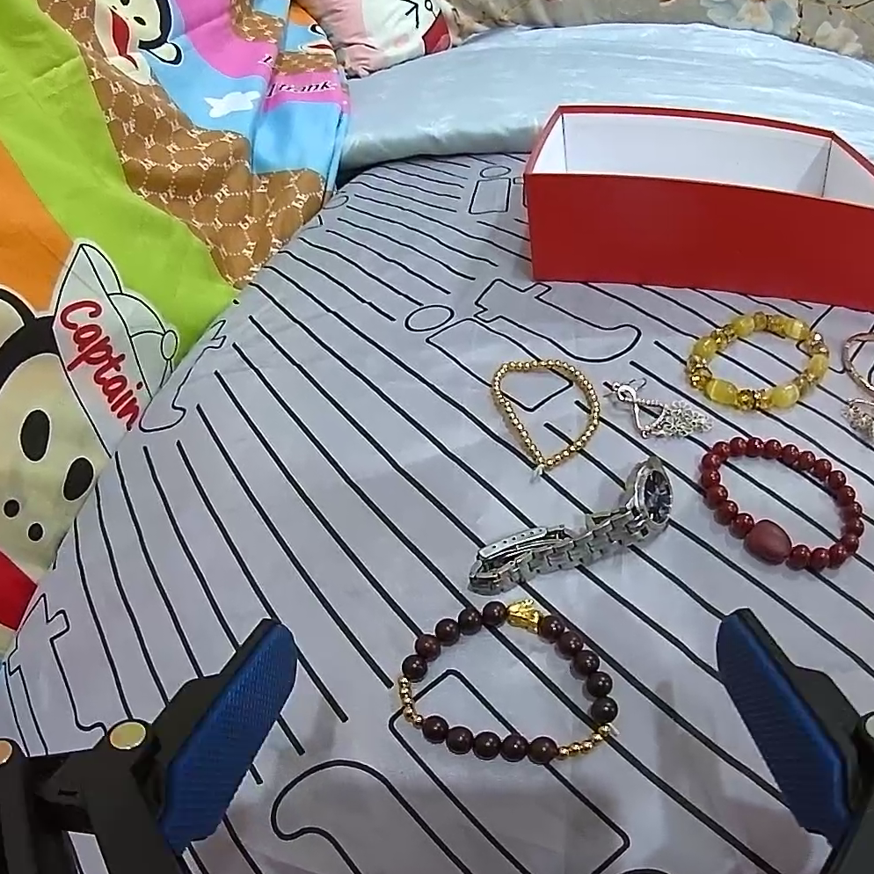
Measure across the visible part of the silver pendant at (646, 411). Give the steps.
Actual size ≈ 3.9 cm
Opposite edges: (608, 394), (694, 433)
Size in pixels = sqrt((694 - 608)^2 + (433 - 394)^2) = 94 px
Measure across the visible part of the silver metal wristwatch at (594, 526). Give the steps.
Actual size ≈ 7.8 cm
Opposite edges: (474, 591), (671, 485)
Size in pixels = sqrt((671 - 474)^2 + (591 - 485)^2) = 224 px
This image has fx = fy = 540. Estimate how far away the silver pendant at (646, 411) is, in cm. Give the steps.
Distance from the camera = focal length * actual size / size in pixels = 540 * 3.9 / 94 = 22.4 cm
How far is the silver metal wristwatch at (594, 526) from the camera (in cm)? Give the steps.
Distance from the camera = focal length * actual size / size in pixels = 540 * 7.8 / 224 = 18.8 cm
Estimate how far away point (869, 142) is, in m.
0.39
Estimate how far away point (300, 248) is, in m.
0.36
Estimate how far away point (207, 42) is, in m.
0.42
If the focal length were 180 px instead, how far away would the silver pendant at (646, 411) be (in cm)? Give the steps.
Distance from the camera = focal length * actual size / size in pixels = 180 * 3.9 / 94 = 7.5 cm
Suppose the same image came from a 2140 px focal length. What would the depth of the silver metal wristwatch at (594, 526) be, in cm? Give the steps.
Distance from the camera = focal length * actual size / size in pixels = 2140 * 7.8 / 224 = 74.5 cm
